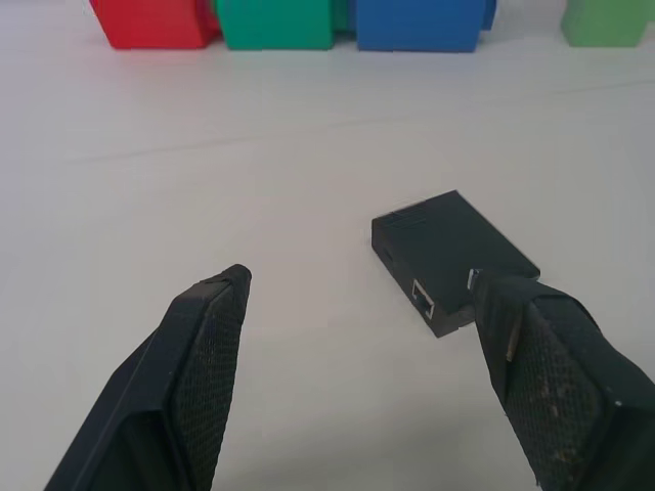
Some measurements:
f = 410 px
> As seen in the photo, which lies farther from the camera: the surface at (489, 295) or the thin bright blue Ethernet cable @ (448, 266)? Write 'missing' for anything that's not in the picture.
missing
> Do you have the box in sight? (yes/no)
yes
